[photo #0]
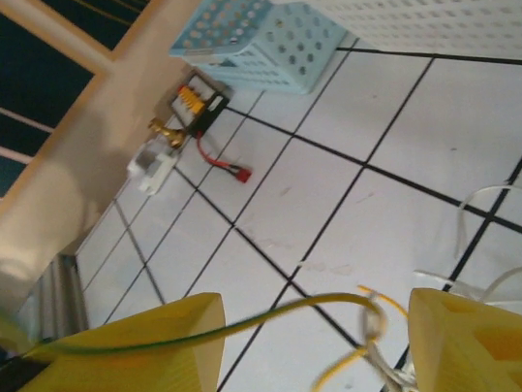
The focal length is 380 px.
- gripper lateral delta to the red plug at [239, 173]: left 6.7 centimetres
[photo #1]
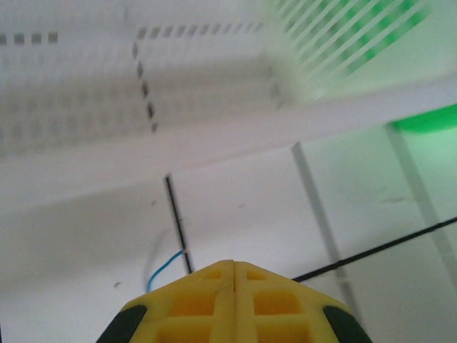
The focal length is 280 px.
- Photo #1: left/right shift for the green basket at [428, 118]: right 14.9 centimetres
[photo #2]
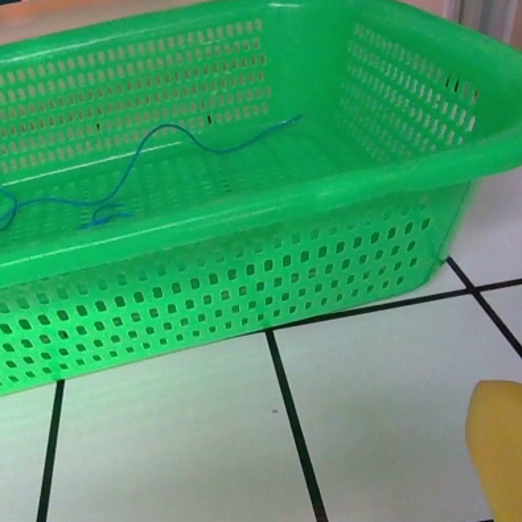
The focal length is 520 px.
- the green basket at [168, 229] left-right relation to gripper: left
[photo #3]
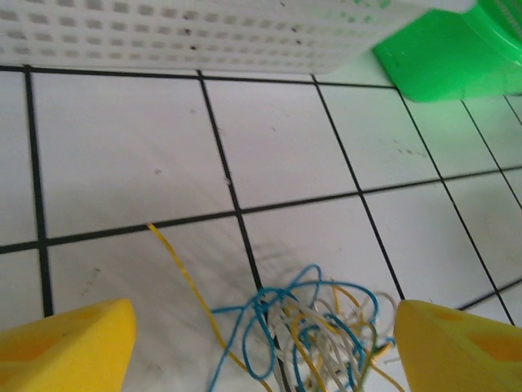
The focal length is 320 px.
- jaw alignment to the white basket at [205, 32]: left 3.1 centimetres, then up 7.5 centimetres
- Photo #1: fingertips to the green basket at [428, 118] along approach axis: 13.9 centimetres
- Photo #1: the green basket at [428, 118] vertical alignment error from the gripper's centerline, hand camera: up 1.6 centimetres
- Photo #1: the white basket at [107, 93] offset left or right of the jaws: left 8.2 centimetres
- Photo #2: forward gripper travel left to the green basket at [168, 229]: 7.5 centimetres
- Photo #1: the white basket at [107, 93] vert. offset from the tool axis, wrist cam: up 3.7 centimetres
